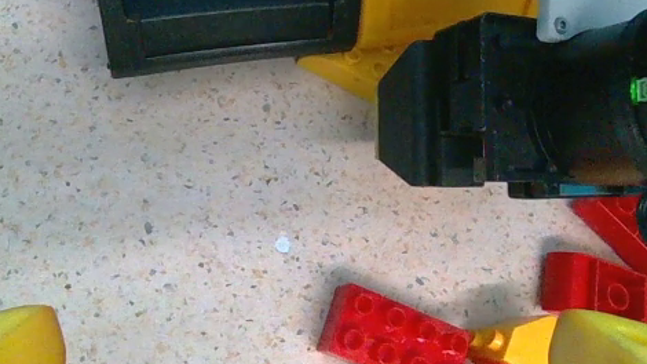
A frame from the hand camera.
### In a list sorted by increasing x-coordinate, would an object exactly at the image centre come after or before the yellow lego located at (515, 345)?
before

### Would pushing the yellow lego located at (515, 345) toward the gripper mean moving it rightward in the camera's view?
no

